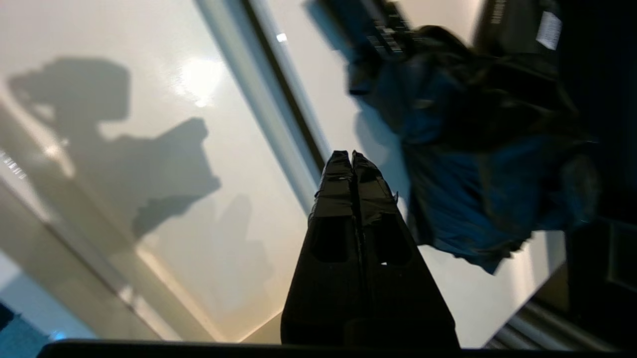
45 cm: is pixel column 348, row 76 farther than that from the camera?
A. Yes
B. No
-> B
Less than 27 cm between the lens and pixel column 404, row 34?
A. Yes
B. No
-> A
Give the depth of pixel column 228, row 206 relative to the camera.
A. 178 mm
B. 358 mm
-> B
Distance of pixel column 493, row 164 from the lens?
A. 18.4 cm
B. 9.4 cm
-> A
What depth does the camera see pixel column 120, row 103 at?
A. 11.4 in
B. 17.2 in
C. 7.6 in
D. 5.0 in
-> A
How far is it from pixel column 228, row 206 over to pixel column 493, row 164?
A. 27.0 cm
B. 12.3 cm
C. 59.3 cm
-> A
